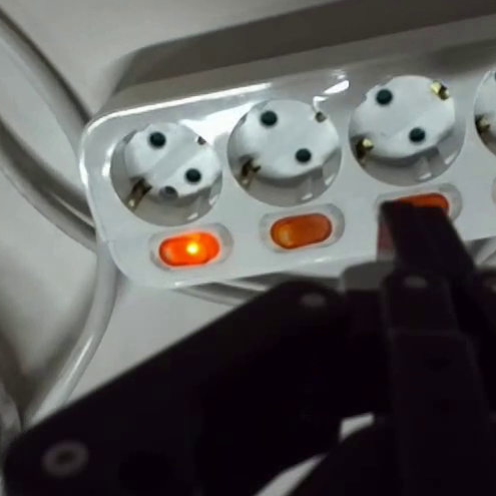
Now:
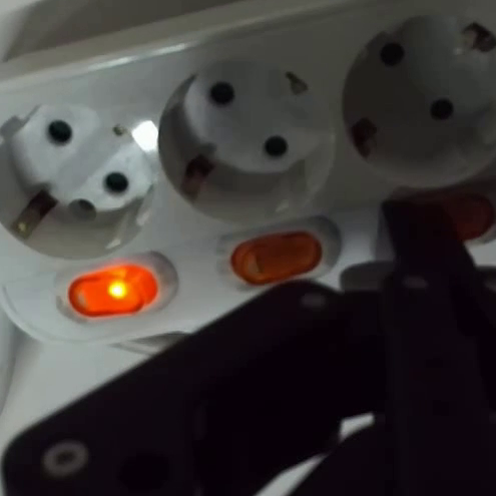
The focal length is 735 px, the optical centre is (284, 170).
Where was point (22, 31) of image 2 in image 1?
[130, 67]
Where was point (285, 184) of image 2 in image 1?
[309, 181]
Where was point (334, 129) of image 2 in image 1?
[343, 146]
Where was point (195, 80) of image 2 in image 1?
[253, 110]
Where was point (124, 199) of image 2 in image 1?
[197, 187]
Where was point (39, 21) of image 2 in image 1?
[143, 61]
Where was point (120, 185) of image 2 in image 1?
[195, 177]
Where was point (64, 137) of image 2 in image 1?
[160, 143]
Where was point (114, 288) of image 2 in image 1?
[190, 247]
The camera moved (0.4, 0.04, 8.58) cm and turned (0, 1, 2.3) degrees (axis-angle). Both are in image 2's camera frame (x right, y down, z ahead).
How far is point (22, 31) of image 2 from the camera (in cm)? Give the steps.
Match in image 1: (130, 67)
Lens distortion: small
With the camera's turn undone = (130, 67) rotated by (0, -1, -2.3) degrees = (113, 73)
Parallax in x = 113 - 22 = 91 px
Pixels from centre = 113 - 284 = -171 px
Depth = (focal length * move right - pixels from centre * move ahead) / parallax = (735 * 0.4 - (-171) * 8.58) / 91 = (294 - (-1467.18)) / 91 = 1761.18 / 91 = 19.4 cm
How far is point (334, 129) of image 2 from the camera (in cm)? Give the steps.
Match in image 1: (343, 146)
Lens distortion: small
With the camera's turn undone = (343, 146) rotated by (0, -1, -2.3) degrees = (329, 144)
Parallax in y = 144 - 129 = 15 px
Pixels from centre = 144 - 170 = -26 px
Depth = (focal length * move down - pixels from centre * move ahead) / parallax = (735 * 0.04 - (-26) * 8.58) / 15 = (29.4 - (-223.08)) / 15 = 252.48 / 15 = 16.8 cm
